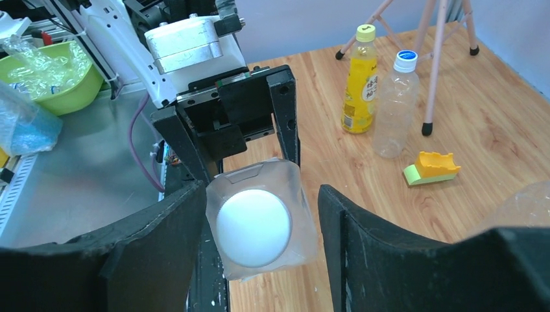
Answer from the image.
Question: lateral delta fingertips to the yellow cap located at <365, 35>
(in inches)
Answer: Right 6.1 inches.

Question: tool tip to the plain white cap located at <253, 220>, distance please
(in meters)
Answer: 0.020 meters.

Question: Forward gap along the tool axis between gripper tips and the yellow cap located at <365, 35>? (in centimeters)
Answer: 35.5 centimeters.

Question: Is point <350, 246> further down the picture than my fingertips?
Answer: Yes.

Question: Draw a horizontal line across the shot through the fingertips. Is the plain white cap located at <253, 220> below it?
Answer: Yes.

